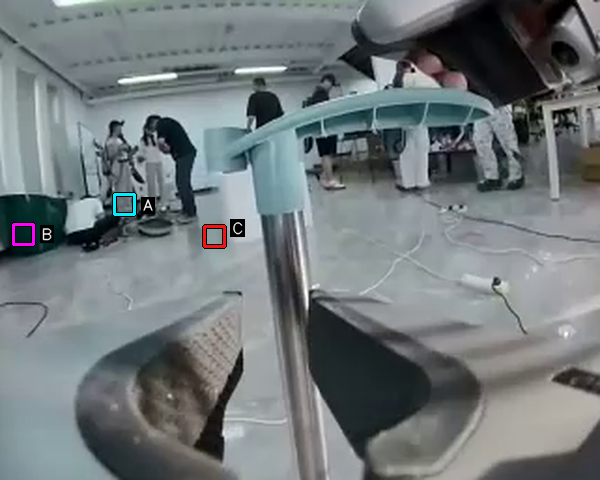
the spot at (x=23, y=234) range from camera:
226 centimeters
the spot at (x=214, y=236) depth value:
263 centimeters
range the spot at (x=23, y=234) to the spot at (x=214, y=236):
209 centimeters
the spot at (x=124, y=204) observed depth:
402 centimeters
